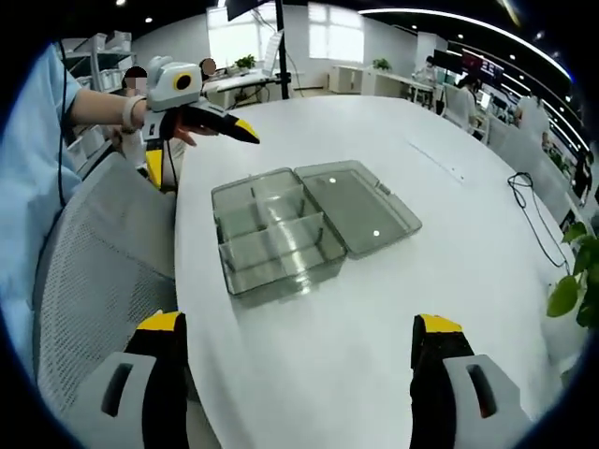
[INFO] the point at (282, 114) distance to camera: 57.5 cm
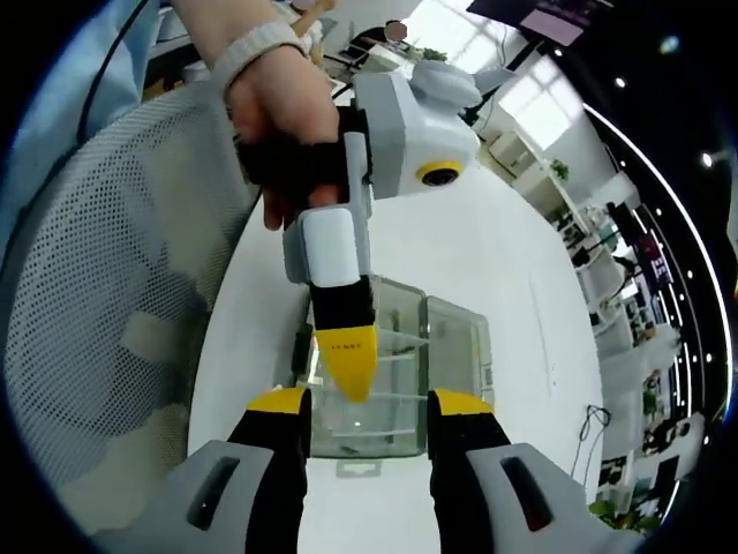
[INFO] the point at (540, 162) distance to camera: 264.7 cm
